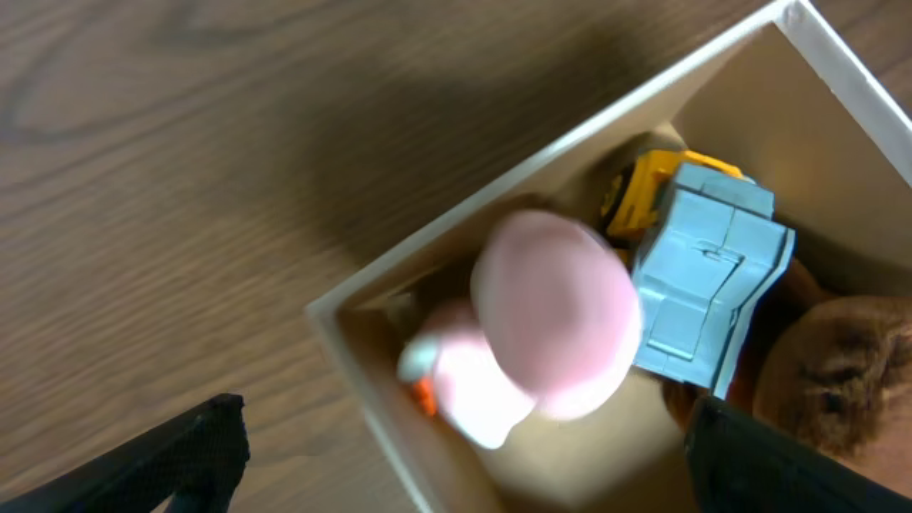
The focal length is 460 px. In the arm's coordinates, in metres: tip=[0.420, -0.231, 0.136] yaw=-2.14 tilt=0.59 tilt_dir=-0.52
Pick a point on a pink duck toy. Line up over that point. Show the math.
Pink duck toy: pixel (517, 355)
Where the gripper would land: (464, 376)
Offset right in the picture ≈ 0.017 m
Offset up in the picture ≈ 0.010 m
Picture right, in the arm's axes = (cos(yaw), sin(yaw)) = (cos(-2.14), sin(-2.14)) = (-0.539, -0.842)
Picture up, in the arm's axes = (-sin(yaw), cos(yaw)) = (0.842, -0.539)
Move = offset right × picture right + offset up × picture up = 0.017 × (-0.539, -0.842) + 0.010 × (0.842, -0.539) = (-0.001, -0.020) m
Target = tip + move = (0.420, -0.231) + (-0.001, -0.020) = (0.419, -0.251) m
Distance to move = √((-0.001)² + (-0.020)²) = 0.02002 m
Lined up to begin with (within 0.02 m)? 0.02002 ≥ 0.02, so no
